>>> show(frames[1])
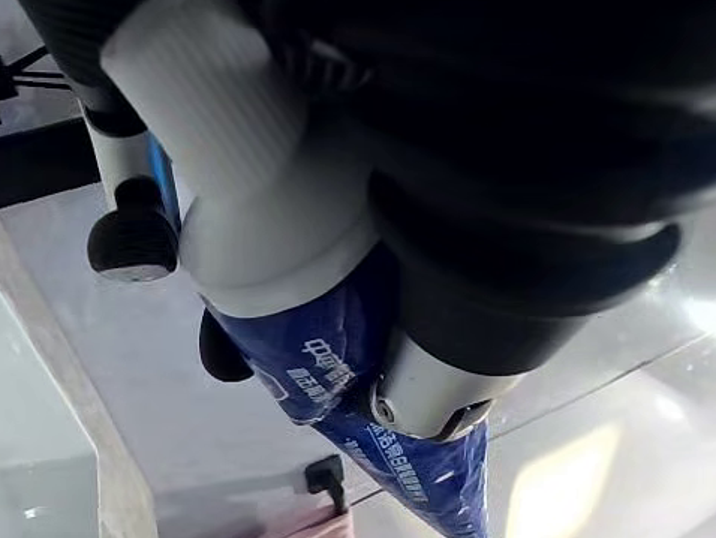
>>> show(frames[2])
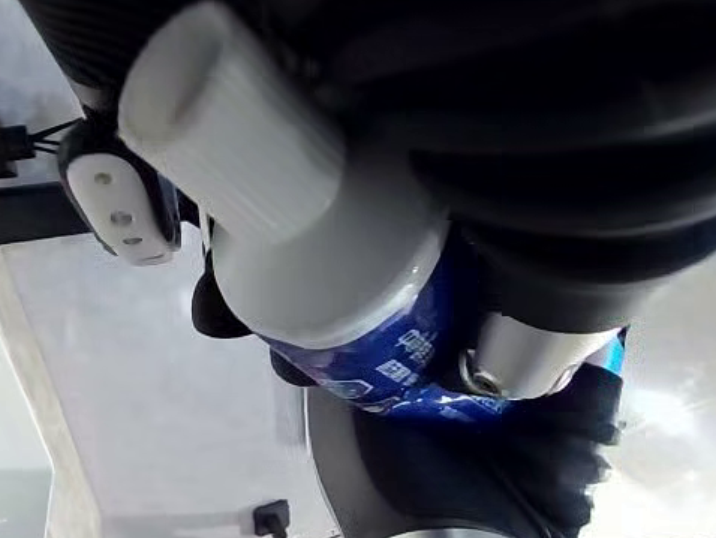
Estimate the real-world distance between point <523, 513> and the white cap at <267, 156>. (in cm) 17.6 cm.
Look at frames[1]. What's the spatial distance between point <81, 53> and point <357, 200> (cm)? 4.2 cm.
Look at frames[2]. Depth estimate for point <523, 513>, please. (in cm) 17.3 cm.
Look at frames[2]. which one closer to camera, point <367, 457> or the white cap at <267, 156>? The white cap at <267, 156>.
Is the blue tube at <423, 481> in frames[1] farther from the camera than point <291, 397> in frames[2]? No.
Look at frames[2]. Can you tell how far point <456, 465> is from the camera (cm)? 17.1 cm.
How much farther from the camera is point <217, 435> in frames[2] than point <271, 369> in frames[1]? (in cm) 44.5 cm.
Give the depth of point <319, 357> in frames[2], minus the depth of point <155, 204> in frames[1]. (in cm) -6.4 cm.
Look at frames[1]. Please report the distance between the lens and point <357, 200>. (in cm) 6.6 cm.
